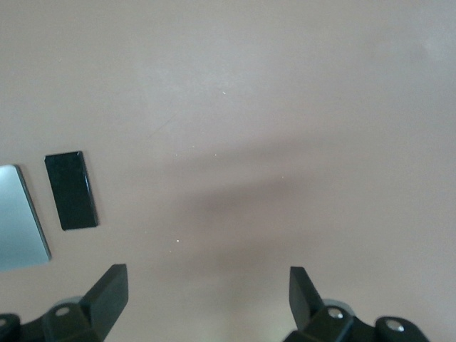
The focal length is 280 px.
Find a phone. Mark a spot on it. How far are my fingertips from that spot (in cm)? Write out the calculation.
Where the fingertips would meet: at (211, 272), depth ≈ 16.4 cm
Phone: at (67, 172), depth ≈ 54.0 cm
Ahead = object depth − fingertip depth = 54.0 − 16.4 = 37.6 cm
Right of the fingertips ≈ -31.0 cm
Down from the fingertips ≈ -5.8 cm
Straight-line distance = √(ahead² + right² + down²) = √(37.6² + (-31.0)² + (-5.8)²) = 49.1 cm
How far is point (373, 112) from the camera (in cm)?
54.0
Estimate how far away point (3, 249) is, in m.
0.56
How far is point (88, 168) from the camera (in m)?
0.54
